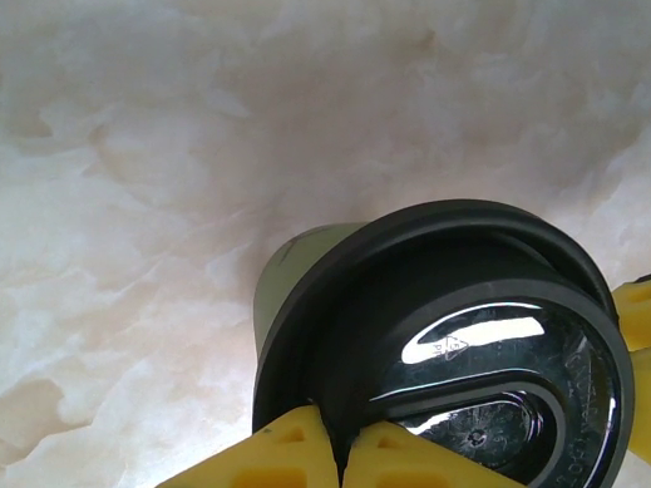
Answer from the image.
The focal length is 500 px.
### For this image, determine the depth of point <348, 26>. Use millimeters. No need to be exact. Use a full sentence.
Looking through the camera, point <348, 26> is about 199 millimeters away.

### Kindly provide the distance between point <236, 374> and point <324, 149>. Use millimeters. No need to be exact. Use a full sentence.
Measured in 3D, the distance from point <236, 374> to point <324, 149> is 100 millimeters.

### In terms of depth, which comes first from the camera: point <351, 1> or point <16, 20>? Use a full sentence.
Between point <351, 1> and point <16, 20>, the one more in the foreground is point <16, 20>.

